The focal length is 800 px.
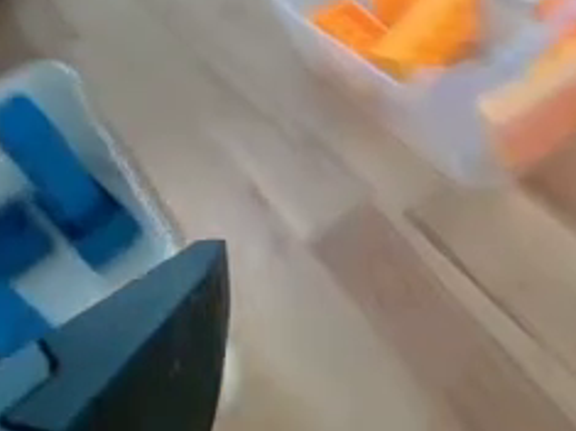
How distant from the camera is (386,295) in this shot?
1.132 ft

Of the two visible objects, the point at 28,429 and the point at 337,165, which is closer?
the point at 28,429

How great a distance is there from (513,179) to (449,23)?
10.2cm

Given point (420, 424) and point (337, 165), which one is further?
point (337, 165)

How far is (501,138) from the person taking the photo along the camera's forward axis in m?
0.349

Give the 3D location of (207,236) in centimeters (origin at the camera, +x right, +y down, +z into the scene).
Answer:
(-3.9, 0.9, 40.5)

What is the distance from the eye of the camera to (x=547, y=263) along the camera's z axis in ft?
1.074

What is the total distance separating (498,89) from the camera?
35.0 centimetres

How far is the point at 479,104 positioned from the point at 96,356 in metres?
0.301

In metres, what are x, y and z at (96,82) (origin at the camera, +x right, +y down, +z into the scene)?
(-0.126, -0.090, 0.535)

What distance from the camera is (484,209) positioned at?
35.6 cm

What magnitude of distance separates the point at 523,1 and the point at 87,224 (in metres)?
0.270

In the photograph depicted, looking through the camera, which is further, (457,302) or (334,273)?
(334,273)

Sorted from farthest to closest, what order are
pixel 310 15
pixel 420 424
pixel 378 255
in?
pixel 310 15 → pixel 378 255 → pixel 420 424

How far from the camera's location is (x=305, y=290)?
362mm

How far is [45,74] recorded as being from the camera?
40.7cm

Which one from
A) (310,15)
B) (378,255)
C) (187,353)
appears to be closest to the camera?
(187,353)

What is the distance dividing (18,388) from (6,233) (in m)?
0.372

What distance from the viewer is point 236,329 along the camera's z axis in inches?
14.22

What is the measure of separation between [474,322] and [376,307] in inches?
1.70

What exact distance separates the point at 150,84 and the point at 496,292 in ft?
0.915

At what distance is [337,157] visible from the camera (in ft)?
1.346

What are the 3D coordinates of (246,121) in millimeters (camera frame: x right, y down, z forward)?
(-23, -55, 455)
